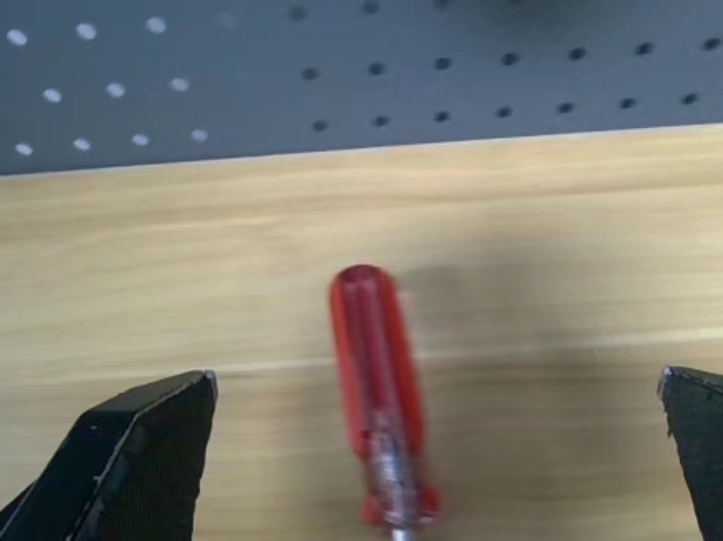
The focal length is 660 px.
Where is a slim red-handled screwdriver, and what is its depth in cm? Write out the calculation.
Location: (382, 402)
Opposite edges: (364, 504), (433, 491)
Size in the image = √((433 − 364)² + (504 − 491)²) = 70 px
True size ≈ 2.0 cm
Depth = focal length × true size ÷ size in the image = 660 × 2.0 ÷ 70 = 18.9 cm
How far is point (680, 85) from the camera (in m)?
0.260
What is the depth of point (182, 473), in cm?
8.5
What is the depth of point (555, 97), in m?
0.264
